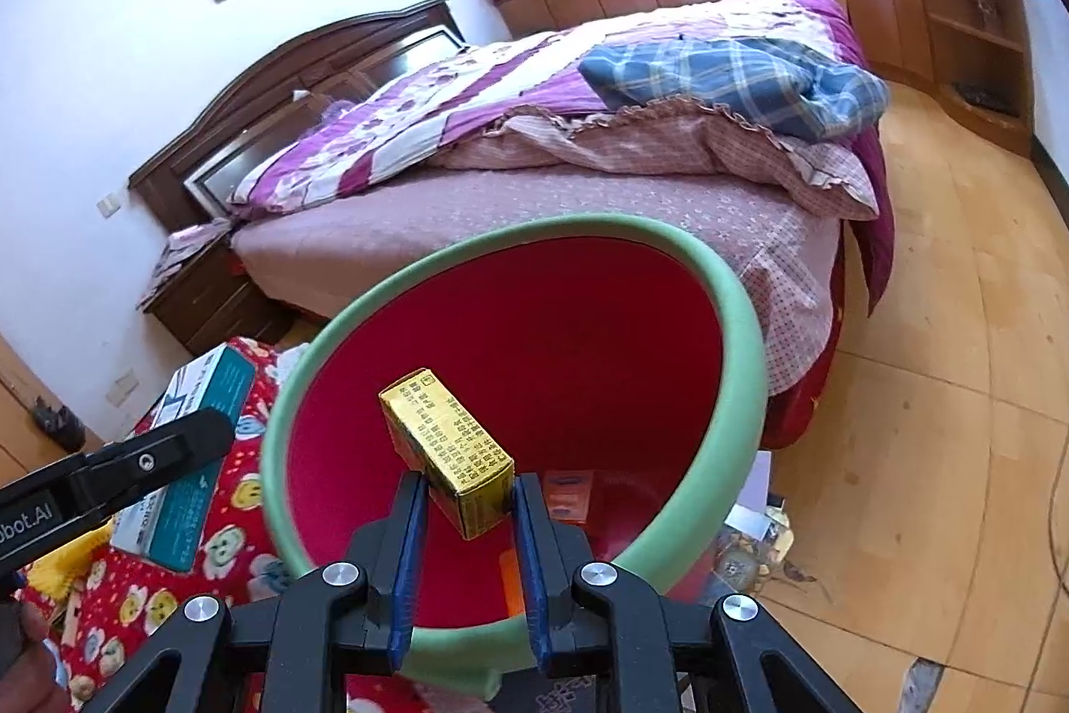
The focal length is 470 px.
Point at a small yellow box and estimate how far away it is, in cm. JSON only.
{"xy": [439, 440], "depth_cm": 11.4}
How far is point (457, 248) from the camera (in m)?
0.293
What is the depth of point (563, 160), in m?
0.609
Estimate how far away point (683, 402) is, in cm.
26.4
